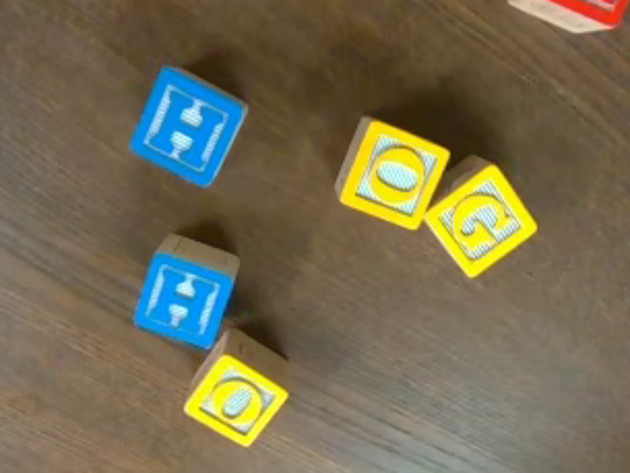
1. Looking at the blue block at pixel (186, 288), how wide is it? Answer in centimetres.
Maybe 3.0 cm.
